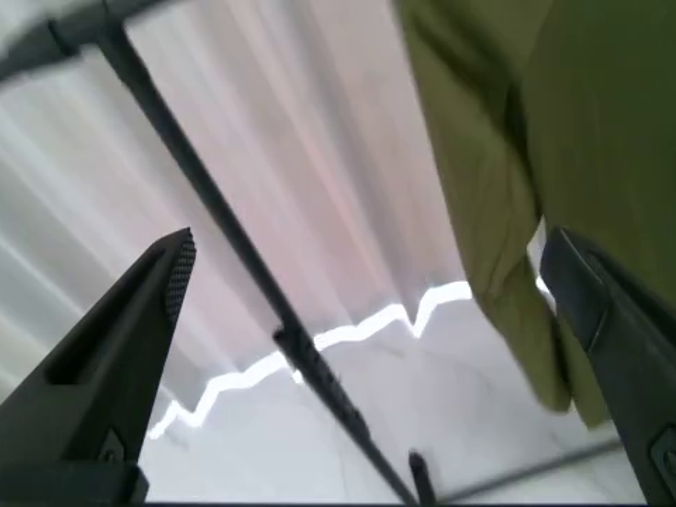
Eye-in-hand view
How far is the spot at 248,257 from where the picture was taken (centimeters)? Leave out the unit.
49.3
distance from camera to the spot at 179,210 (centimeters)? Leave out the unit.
111.6
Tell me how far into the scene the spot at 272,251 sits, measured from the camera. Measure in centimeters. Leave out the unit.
128.0
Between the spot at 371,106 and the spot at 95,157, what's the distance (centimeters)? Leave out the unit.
63.0
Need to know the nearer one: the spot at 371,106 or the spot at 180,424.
spot at 371,106
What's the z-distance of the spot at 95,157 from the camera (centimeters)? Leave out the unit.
99.6
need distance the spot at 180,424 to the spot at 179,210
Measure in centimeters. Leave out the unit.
76.6
